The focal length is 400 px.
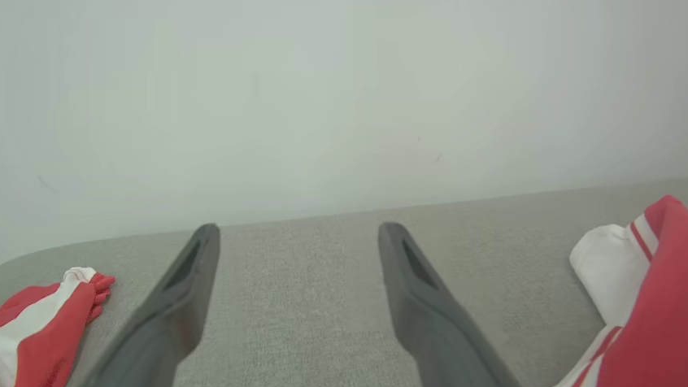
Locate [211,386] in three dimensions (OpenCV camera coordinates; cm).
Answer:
(-8.4, 12.3, 23.3)

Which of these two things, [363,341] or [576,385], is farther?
[363,341]

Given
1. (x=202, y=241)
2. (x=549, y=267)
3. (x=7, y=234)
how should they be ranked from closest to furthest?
(x=202, y=241) → (x=549, y=267) → (x=7, y=234)

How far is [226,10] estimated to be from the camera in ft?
1.613

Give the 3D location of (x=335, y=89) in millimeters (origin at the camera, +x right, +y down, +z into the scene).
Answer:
(-14, -143, 555)

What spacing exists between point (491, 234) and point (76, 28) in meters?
0.538

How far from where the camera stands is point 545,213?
43.8cm

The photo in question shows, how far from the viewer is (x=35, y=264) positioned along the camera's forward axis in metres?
0.388

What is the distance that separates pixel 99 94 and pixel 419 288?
1.810 ft

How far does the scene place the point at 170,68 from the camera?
1.639 feet

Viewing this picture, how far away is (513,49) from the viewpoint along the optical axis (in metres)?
0.588

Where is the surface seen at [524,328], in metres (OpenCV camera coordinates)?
(0.125, 0.094, 0.282)

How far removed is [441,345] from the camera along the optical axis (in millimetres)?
73

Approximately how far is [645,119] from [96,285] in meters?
0.801

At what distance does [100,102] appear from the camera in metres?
0.494

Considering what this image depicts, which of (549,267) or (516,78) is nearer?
(549,267)

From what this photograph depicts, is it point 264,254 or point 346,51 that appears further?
point 346,51

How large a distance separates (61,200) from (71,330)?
0.363 meters

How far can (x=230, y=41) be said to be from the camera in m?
0.505

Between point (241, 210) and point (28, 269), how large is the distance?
28.6cm

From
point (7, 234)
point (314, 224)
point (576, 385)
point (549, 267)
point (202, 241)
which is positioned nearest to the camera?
point (202, 241)

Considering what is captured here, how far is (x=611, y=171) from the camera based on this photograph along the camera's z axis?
0.698 m

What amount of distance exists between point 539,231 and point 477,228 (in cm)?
5.6
